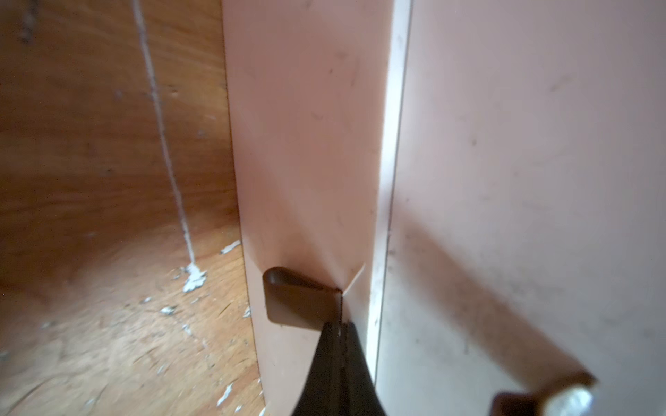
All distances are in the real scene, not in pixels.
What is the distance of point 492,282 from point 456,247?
0.013 m

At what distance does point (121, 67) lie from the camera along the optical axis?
0.073 meters

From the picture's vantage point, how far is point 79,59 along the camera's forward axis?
65 mm

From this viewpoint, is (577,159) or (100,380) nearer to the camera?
(577,159)

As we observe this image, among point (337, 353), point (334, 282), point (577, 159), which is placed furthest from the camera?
point (334, 282)

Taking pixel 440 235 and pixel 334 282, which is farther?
pixel 334 282

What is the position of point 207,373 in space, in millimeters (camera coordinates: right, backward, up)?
(-67, -121, -84)

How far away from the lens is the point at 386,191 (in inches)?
3.04

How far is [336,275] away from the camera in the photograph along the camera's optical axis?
0.308 ft

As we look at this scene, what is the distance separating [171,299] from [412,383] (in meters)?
0.108

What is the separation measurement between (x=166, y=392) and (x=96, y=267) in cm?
6.6

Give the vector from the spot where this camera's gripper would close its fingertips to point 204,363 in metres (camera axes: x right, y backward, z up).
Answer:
(-0.067, -0.023, -0.027)

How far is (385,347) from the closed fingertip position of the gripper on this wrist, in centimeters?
2.4

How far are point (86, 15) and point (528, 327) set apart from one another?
151 mm

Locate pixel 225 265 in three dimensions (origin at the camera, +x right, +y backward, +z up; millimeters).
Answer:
(-56, -118, -30)

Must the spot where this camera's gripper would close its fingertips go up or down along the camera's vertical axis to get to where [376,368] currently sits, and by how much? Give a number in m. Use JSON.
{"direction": "down", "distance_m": 0.021}

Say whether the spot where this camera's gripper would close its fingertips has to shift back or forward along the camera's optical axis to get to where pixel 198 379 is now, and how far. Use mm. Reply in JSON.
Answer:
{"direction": "forward", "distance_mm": 21}

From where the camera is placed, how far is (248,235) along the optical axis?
0.391ft

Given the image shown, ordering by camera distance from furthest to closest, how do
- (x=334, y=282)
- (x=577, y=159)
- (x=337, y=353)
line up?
1. (x=334, y=282)
2. (x=337, y=353)
3. (x=577, y=159)

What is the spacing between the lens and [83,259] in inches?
2.91

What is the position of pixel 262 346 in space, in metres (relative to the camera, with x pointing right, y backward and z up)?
(-0.044, -0.141, -0.082)

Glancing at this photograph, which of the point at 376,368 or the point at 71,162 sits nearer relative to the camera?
the point at 71,162

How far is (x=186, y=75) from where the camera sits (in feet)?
0.289

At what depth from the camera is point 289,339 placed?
4.83 inches

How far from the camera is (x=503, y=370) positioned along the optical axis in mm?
77

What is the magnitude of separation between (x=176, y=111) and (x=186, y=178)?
0.024 meters
